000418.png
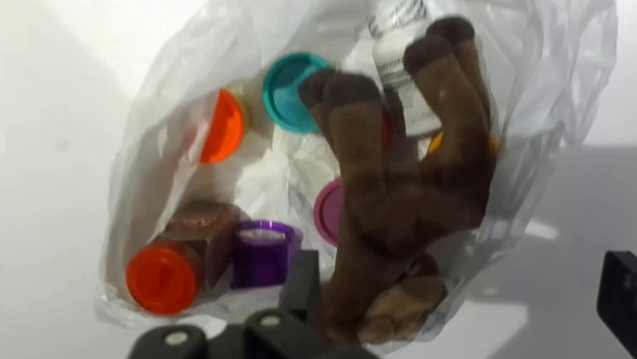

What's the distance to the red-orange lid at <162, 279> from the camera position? 12.7 in
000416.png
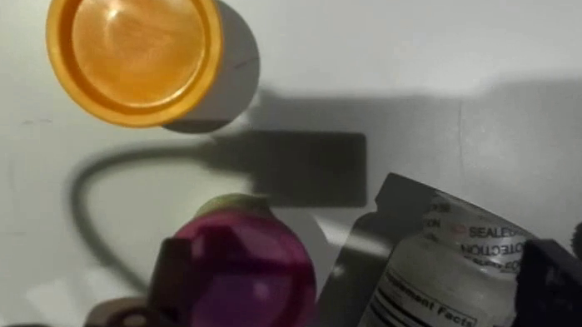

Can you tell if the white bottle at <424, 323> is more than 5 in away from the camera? Yes
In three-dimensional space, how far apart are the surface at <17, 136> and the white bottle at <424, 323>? 6.4 in
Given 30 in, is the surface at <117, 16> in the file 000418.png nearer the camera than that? Yes
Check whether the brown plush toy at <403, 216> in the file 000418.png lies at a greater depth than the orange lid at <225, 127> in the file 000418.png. No
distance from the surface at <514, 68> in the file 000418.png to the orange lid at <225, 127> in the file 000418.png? 8.1 in
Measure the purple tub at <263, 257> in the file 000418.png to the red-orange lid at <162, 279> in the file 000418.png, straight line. 3.3 in
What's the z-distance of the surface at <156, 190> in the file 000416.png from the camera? 9.2 in
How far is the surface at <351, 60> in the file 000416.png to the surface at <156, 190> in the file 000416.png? 3.5 in
